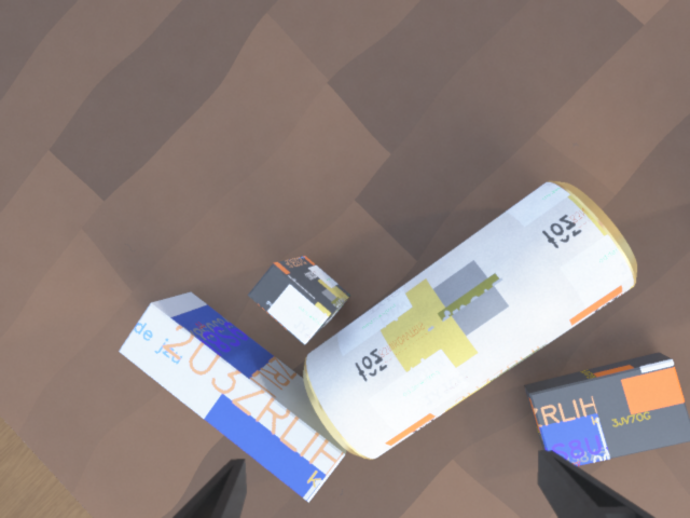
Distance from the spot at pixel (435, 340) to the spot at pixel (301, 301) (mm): 53
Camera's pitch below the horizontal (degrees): 81
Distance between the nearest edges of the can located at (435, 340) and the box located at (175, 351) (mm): 3
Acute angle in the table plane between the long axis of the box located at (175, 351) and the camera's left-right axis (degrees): 36
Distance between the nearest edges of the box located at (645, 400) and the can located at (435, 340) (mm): 21
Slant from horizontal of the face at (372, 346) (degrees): 36
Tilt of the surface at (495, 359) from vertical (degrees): 53
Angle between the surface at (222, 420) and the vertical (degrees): 90
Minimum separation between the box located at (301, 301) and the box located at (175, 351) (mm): 32
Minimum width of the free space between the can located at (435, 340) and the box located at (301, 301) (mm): 5
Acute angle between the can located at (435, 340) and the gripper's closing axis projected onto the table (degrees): 35
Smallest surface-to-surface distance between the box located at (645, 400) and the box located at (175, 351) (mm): 81
